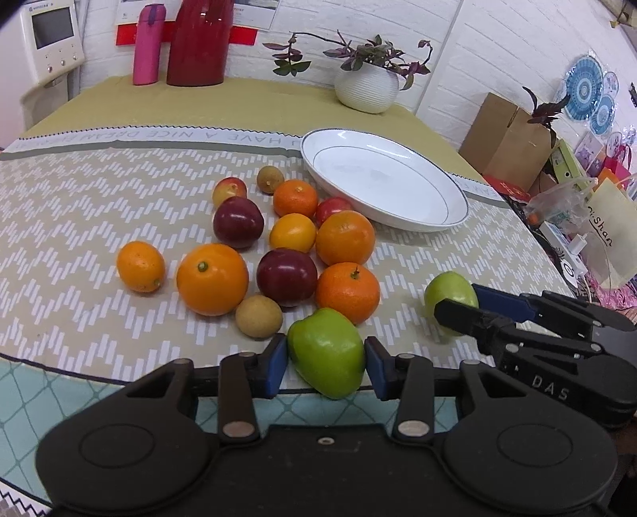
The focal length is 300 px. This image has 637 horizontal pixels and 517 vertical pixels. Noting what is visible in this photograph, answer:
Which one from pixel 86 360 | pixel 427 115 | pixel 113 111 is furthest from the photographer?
pixel 427 115

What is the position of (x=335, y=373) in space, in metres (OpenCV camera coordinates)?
(0.004, 0.047, 0.132)

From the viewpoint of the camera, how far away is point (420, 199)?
13.12 inches

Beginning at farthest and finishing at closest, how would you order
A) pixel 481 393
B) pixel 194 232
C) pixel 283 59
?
pixel 283 59
pixel 194 232
pixel 481 393

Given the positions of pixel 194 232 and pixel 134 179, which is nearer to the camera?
pixel 194 232

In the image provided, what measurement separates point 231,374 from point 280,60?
61.8 cm

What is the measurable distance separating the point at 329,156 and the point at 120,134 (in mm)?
282

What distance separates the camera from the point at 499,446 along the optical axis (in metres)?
0.047

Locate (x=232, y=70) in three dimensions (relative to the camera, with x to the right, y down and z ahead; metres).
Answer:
(-0.232, -0.497, 0.578)

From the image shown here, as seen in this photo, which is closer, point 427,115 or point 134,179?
point 134,179

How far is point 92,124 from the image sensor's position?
29.7 centimetres

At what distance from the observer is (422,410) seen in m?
0.067

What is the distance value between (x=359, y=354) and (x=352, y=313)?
43mm

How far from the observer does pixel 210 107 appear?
40.3cm

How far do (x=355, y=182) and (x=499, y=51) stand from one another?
0.793 metres

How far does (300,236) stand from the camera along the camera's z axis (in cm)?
20.4

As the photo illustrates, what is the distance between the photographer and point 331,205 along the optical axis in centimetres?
23.8

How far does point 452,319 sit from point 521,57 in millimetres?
987

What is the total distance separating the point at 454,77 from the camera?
2.177 feet

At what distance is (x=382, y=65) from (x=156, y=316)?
61.8 centimetres

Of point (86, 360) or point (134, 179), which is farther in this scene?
point (134, 179)

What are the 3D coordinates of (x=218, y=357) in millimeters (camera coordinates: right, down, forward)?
(-61, 48, 155)

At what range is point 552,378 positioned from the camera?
0.316 feet
